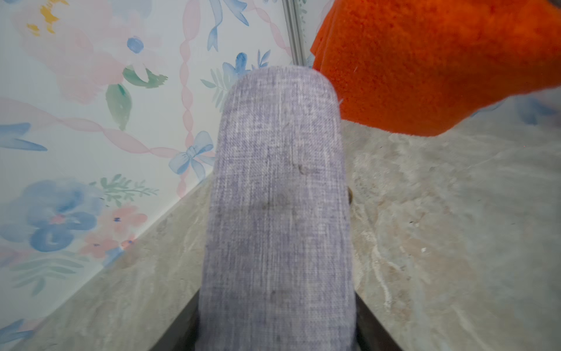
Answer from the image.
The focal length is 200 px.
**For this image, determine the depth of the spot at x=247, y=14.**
57.2 cm

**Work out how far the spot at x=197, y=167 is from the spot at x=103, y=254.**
30.0 cm

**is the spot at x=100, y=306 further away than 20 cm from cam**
Yep

